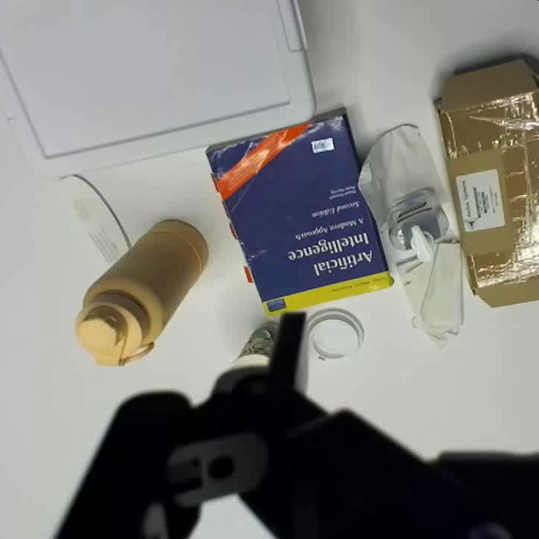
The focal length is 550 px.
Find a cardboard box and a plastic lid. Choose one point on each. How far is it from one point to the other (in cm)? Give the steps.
Cardboard box: at (497, 107), depth ≈ 65.0 cm
Plastic lid: at (337, 334), depth ≈ 82.2 cm
Difference in the image plane ≈ 34.7 cm
Depth difference = 82.2 − 65.0 = 17.2 cm
Straight-line distance = √(difference in the image plane² + depth difference²) = √(34.7² + 17.2²) = 38.7 cm
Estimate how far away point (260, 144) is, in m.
0.684
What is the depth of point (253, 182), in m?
0.704
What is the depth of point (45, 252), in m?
0.797
